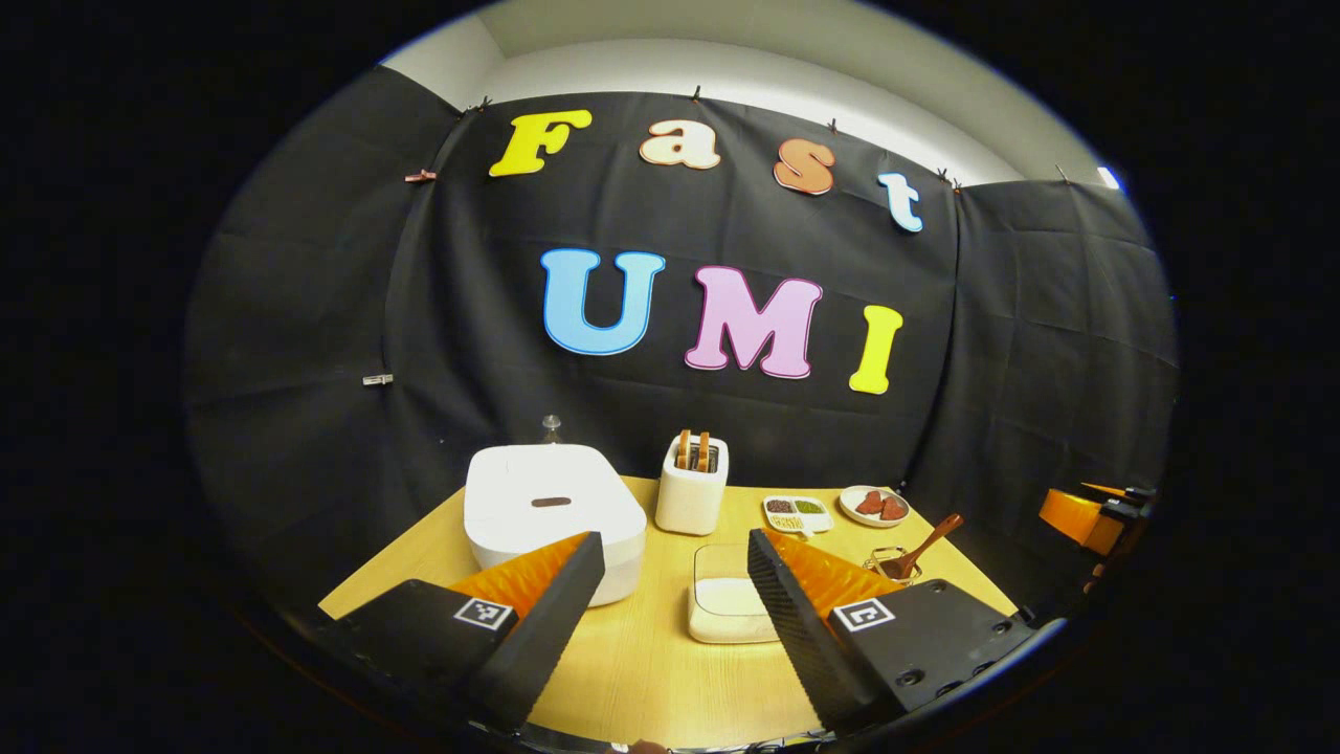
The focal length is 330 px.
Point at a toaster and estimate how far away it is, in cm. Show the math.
Location: (692, 487)
Edges: (660, 477), (725, 488)
Apparent size = sqrt((725 - 660)^2 + (488 - 477)^2) = 66 px
True size ≈ 12.2 cm
Depth = focal length * true size / apparent size = 330 * 12.2 / 66 = 61.0 cm
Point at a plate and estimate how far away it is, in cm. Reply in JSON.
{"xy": [875, 507], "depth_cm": 69.3}
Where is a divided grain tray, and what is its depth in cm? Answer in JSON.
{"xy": [797, 512], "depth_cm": 67.7}
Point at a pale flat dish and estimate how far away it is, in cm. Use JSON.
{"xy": [729, 608], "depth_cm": 38.1}
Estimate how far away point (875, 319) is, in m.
0.841
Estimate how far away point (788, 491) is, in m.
0.817
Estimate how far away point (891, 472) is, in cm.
90.3
